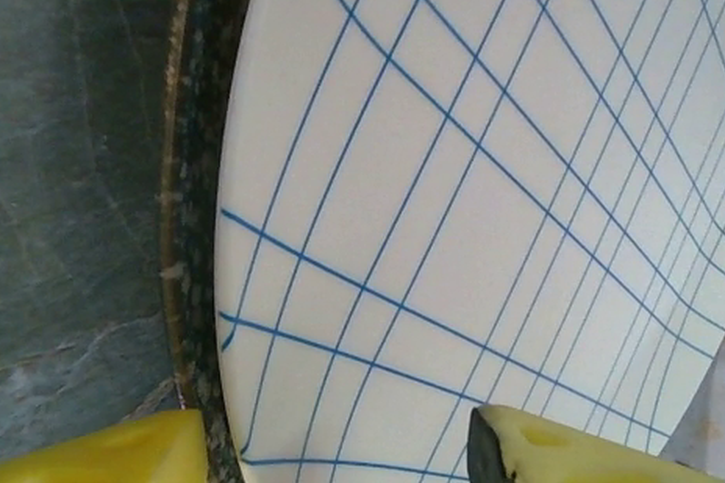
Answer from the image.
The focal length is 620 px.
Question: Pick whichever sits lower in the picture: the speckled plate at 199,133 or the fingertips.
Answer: the fingertips

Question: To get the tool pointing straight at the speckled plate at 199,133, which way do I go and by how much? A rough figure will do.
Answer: left by 2 cm, up by 4 cm

